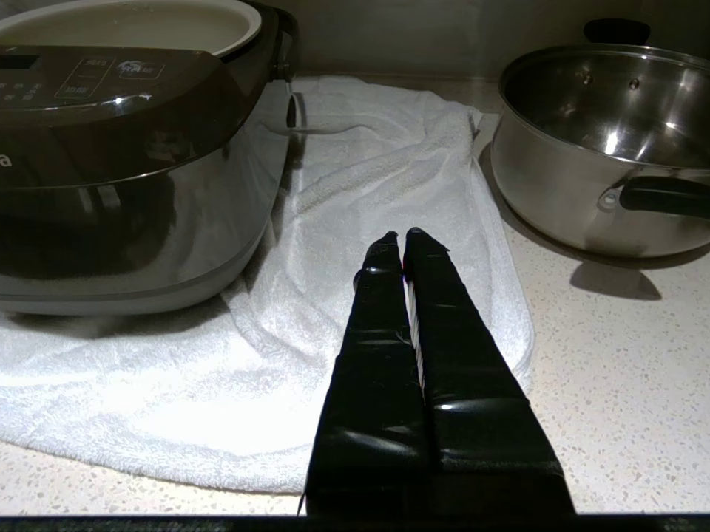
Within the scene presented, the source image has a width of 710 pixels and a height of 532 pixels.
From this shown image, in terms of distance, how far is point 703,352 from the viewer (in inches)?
14.97

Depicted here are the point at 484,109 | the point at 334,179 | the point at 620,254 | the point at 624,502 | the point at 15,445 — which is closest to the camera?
the point at 624,502

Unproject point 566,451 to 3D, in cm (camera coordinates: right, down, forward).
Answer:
(14.7, 12.9, 32.4)

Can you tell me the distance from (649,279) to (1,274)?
51.9 cm

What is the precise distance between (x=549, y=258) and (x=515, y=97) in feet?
0.57

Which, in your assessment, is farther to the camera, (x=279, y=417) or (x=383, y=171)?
(x=383, y=171)

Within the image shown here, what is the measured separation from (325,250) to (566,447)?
255mm

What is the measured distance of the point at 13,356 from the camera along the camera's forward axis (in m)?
0.37

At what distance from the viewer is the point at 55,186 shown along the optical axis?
270 mm

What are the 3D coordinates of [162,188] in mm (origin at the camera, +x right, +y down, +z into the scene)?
(-115, -46, 288)

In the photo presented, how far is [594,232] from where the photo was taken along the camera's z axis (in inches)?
16.45

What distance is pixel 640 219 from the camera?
0.39m

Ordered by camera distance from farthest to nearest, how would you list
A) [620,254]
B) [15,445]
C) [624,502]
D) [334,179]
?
[334,179] → [620,254] → [15,445] → [624,502]

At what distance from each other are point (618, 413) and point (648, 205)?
0.15m

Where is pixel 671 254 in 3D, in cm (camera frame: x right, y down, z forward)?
(28.8, -1.1, 42.2)

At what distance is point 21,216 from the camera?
0.28m

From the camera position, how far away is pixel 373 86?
633 millimetres

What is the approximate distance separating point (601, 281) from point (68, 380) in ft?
1.48

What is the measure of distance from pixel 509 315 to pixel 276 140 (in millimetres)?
249

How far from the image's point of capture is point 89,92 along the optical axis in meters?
0.26

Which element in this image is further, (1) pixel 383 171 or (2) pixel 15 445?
(1) pixel 383 171

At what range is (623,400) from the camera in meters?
0.35

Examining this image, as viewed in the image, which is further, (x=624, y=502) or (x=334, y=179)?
(x=334, y=179)
